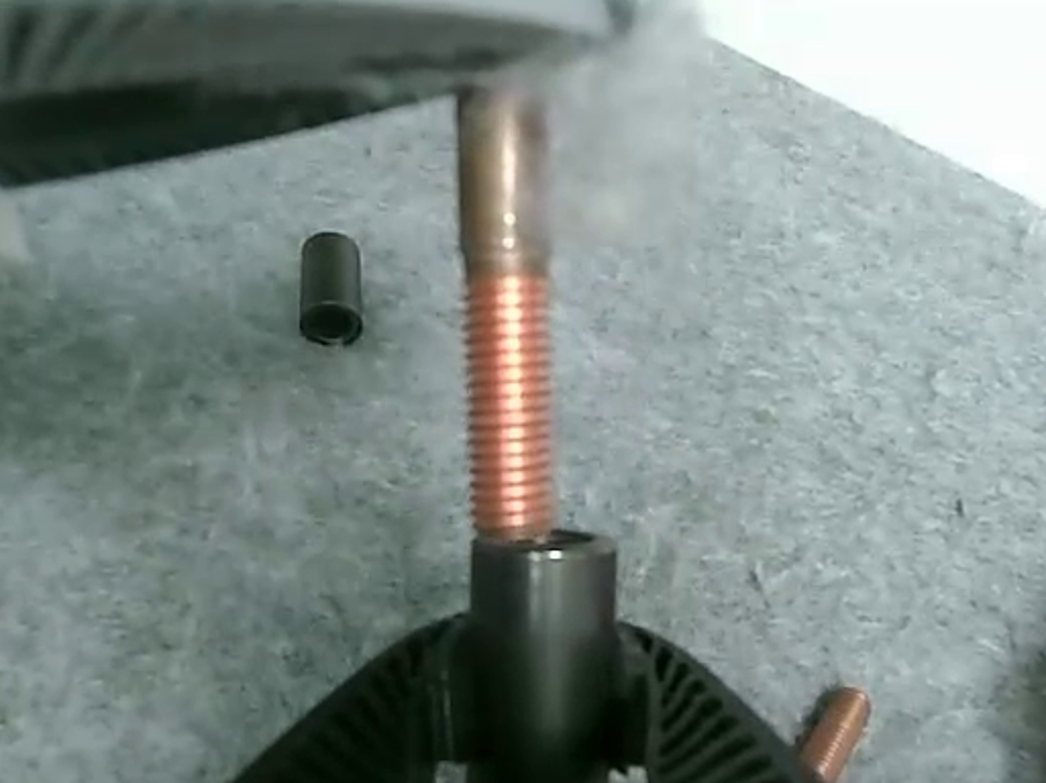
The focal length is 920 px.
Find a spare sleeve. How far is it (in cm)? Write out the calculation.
Pixel: (333, 288)
Endpoints: (300, 288), (361, 288)
Size in the image = 361 - 300 = 61 px
True size ≈ 1.7 cm
Depth = focal length · true size / size in the image = 920 · 1.7 / 61 = 25.6 cm
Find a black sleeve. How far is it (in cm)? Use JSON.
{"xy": [543, 651], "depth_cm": 11.3}
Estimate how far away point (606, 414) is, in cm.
27.1
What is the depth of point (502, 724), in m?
0.114
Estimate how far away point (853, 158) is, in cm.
40.6
